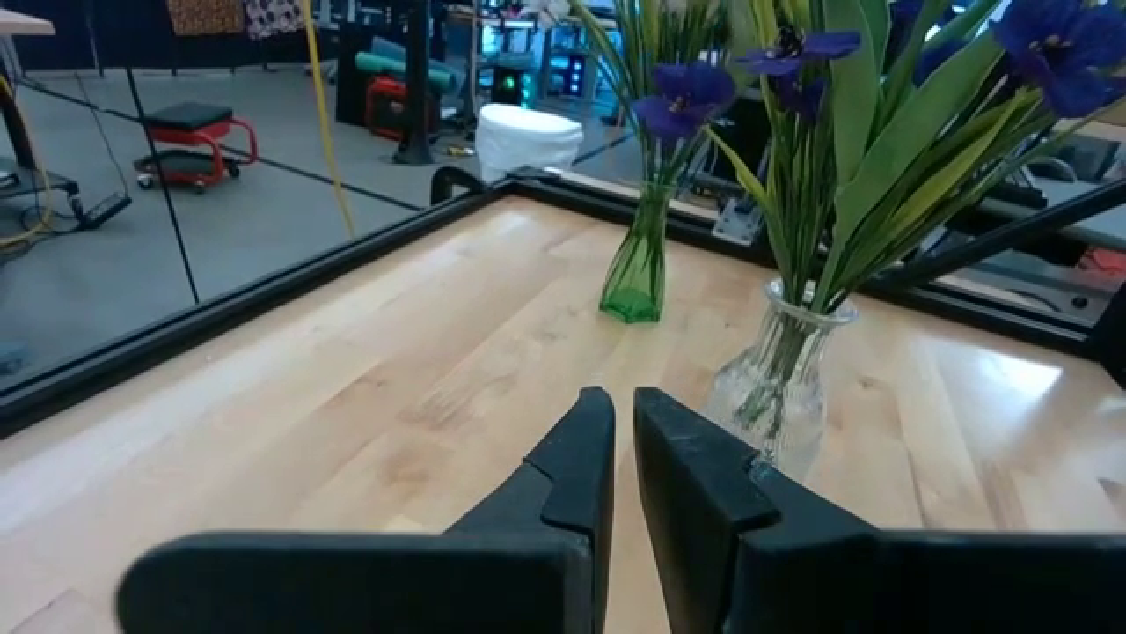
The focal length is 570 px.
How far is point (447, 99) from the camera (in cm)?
443.6
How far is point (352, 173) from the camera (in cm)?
348.2
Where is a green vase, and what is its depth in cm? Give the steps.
Pixel: (630, 302)
Edges: (629, 323), (643, 184)
Size in the image = √((643 − 629)² + (323 − 184)²) = 140 px
Actual size ≈ 12.8 cm
Depth = focal length × actual size / size in the image = 570 × 12.8 / 140 = 52.1 cm
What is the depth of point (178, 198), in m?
2.734
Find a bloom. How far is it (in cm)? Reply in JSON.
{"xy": [697, 85], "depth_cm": 19.5}
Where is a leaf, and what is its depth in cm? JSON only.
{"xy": [854, 87], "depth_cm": 21.0}
